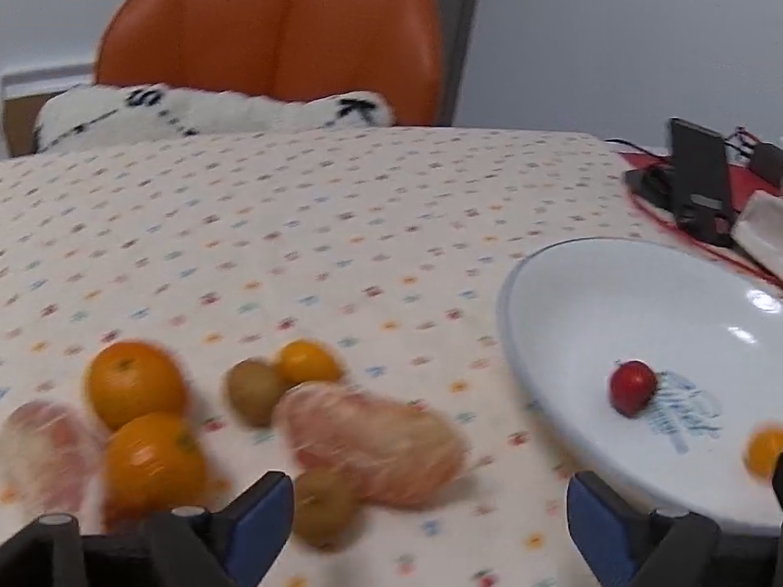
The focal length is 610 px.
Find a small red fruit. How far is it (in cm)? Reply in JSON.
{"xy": [632, 384], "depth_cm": 27.1}
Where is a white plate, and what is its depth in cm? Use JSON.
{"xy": [741, 358], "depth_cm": 32.4}
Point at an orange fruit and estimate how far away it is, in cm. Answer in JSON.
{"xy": [132, 380], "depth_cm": 20.8}
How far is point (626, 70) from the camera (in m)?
1.18
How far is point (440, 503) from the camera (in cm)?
23.0
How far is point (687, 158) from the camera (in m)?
0.48
